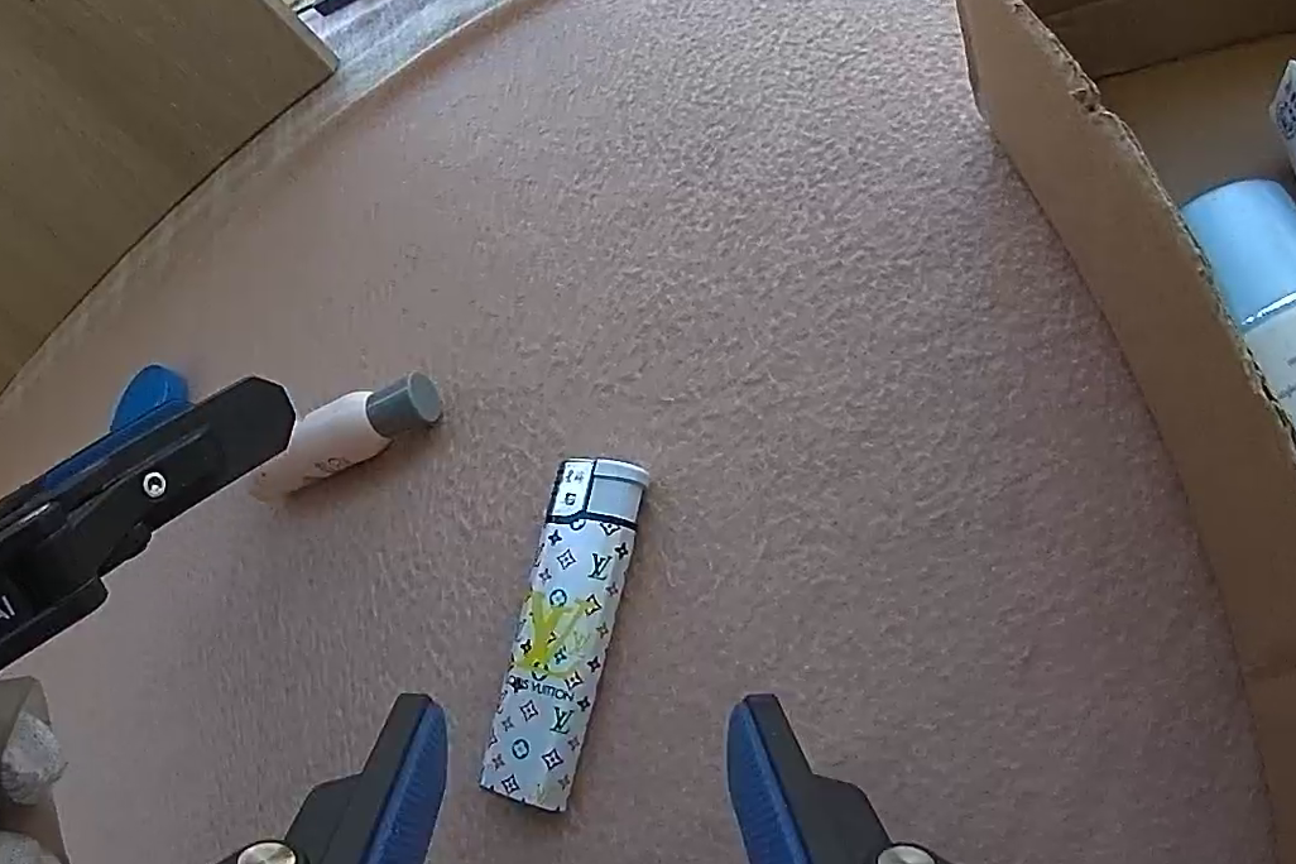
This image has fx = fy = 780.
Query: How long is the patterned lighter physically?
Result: Looks like 3.2 inches.
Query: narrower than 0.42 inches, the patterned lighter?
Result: no
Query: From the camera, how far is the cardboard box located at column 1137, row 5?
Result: I'd estimate 4.9 inches.
